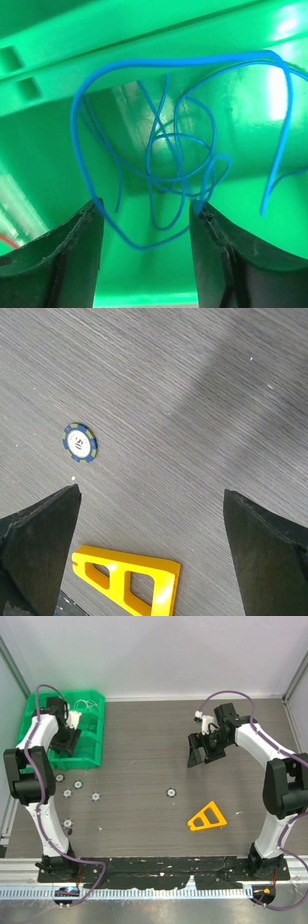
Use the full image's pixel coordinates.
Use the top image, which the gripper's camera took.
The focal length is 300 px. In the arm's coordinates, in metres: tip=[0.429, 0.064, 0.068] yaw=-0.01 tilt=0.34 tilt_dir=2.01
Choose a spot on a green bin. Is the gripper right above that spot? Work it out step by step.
Green bin: pixel (36, 62)
Spot straight below the gripper: (162, 155)
Offset right in the image ≈ -0.028 m
Offset up in the image ≈ 0.075 m
Image right, in the arm's axes = (cos(yaw), sin(yaw)) = (cos(-0.01), sin(-0.01)) = (1.000, -0.010)
Image up, in the arm's axes = (-sin(yaw), cos(yaw)) = (0.010, 1.000)
Move = offset right × image right + offset up × image up = -0.028 × (1.000, -0.010) + 0.075 × (0.010, 1.000) = (-0.027, 0.075) m
Goal = tip + move = (0.429, 0.064) + (-0.027, 0.075) = (0.402, 0.139) m
Distance to move = √((-0.027)² + 0.075²) = 0.080 m
Lined up (within 0.02 m)? 0.080 ≥ 0.02, so no
